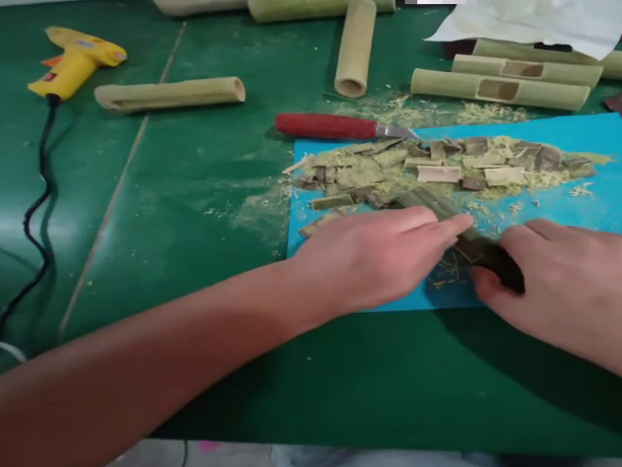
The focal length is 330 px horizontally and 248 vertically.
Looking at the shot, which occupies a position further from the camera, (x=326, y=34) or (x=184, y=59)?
(x=184, y=59)

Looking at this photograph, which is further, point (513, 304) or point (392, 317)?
point (392, 317)

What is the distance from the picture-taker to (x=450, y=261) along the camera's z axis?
0.238 metres

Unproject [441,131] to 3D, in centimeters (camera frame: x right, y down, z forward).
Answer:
(11.8, -12.3, 27.7)

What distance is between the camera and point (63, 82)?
0.428m

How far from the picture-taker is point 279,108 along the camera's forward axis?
348 millimetres

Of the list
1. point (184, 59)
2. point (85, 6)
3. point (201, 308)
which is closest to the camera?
point (201, 308)

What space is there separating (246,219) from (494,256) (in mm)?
210

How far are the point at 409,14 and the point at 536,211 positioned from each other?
0.336m

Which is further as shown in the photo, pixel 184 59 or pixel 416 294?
pixel 184 59

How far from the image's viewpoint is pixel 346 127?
291mm

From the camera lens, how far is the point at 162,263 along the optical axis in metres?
0.320

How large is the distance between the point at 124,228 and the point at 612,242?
377mm

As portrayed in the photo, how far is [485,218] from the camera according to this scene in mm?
241

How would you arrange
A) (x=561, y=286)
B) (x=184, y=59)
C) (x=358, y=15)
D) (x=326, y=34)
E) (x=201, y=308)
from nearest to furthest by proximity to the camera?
(x=561, y=286), (x=201, y=308), (x=358, y=15), (x=326, y=34), (x=184, y=59)

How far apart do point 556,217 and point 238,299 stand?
24.5cm

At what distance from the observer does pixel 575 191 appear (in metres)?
0.224

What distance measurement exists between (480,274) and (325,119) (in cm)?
21.9

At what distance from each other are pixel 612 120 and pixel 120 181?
18.20 inches

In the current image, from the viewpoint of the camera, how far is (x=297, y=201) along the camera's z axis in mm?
300

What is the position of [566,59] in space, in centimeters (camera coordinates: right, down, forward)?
(22.3, -20.6, 23.8)

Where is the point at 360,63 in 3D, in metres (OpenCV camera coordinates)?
(0.048, -0.218, 0.309)

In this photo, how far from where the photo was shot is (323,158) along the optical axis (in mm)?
304
